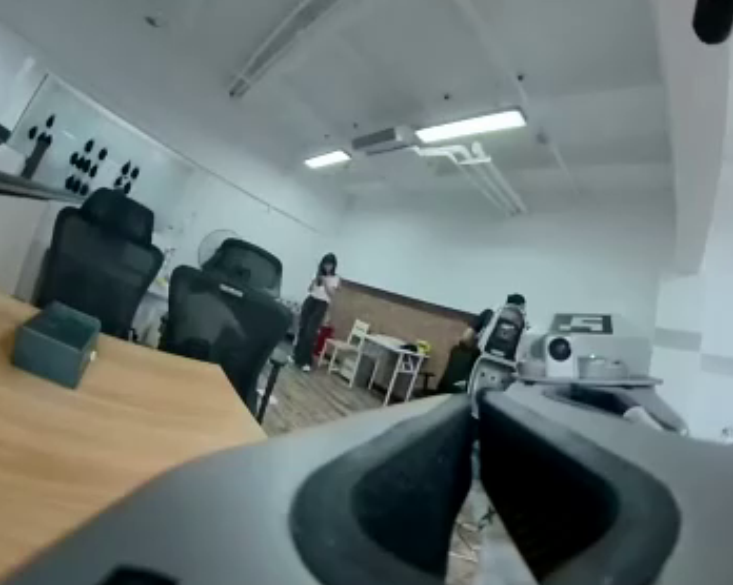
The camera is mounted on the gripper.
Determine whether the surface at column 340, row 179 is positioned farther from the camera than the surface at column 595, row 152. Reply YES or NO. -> YES
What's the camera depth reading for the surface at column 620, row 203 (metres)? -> 2.49
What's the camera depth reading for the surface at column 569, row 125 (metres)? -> 2.32
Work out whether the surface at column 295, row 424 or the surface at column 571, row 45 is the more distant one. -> surface at column 295, row 424
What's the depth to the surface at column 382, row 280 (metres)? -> 4.92
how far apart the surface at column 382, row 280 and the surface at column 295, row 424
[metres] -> 2.69
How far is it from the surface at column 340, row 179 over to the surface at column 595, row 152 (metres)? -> 4.35
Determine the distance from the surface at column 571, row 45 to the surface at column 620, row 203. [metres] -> 1.77
